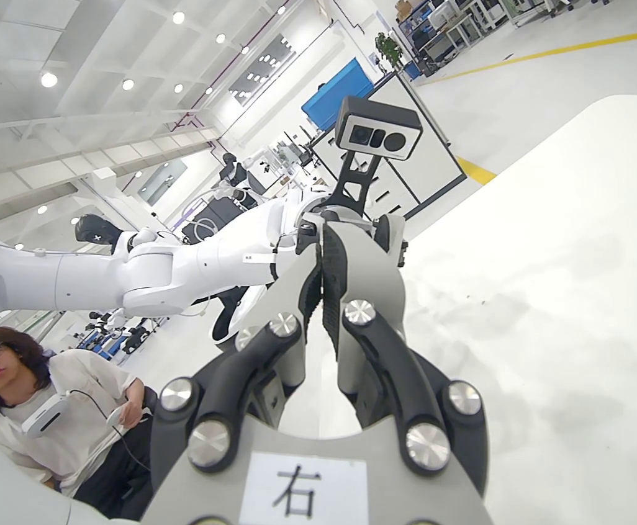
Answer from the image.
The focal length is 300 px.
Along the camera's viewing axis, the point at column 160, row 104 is 568.5cm out.
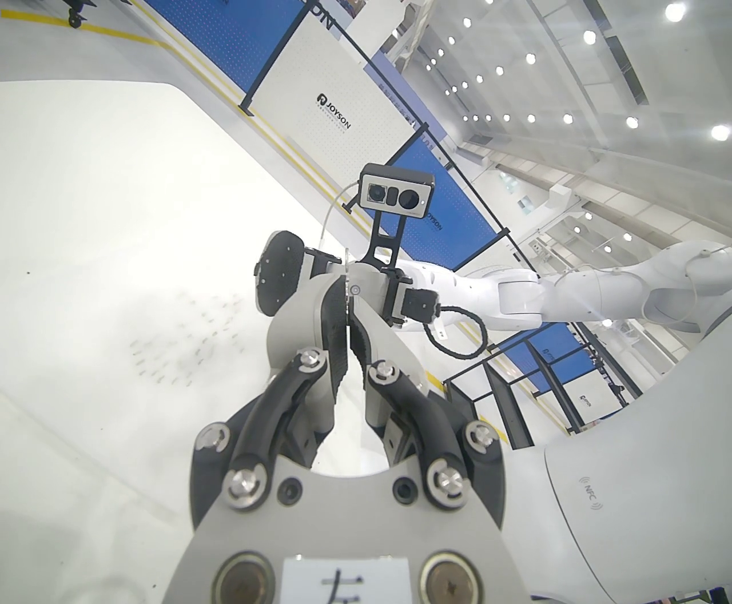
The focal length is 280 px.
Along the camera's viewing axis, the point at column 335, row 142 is 276.0cm out.
